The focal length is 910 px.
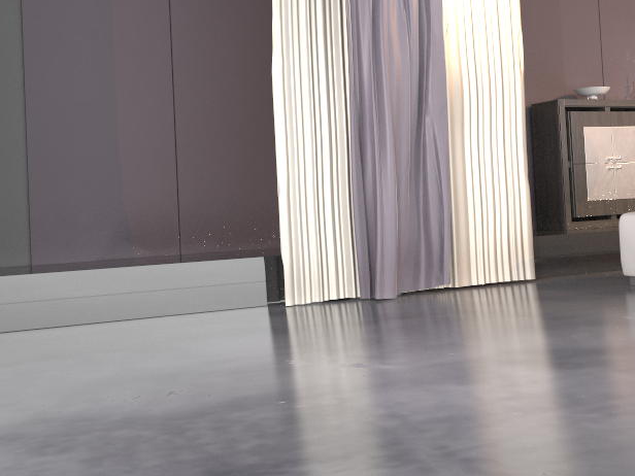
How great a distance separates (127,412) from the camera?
9.01ft

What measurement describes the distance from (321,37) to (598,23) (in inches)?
142

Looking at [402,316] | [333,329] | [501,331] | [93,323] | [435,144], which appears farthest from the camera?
[435,144]

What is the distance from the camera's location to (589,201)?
24.6 ft

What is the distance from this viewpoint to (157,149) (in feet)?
20.7

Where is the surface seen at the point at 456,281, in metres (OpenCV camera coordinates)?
(0.91, 0.29, 6.00)

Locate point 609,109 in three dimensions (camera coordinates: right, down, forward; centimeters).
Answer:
(248, -109, 763)

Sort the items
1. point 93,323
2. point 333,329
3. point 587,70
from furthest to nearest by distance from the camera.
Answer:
1. point 587,70
2. point 93,323
3. point 333,329

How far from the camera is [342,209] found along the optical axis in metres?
5.66

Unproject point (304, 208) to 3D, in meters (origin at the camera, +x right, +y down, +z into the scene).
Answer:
(-0.08, -0.18, 5.53)

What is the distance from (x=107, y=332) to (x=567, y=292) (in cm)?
269

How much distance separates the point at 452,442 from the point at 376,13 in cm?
386

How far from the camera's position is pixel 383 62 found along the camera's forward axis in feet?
18.2

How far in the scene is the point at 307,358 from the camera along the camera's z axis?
356 centimetres

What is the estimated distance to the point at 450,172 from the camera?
5979 mm

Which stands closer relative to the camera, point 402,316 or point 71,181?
point 402,316

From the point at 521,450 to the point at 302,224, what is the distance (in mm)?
3515

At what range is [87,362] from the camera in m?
3.75

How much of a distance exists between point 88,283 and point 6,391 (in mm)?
1953

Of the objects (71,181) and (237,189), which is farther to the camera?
(237,189)

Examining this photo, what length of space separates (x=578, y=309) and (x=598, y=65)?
413cm

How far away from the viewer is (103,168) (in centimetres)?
616

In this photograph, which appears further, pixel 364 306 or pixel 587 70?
pixel 587 70
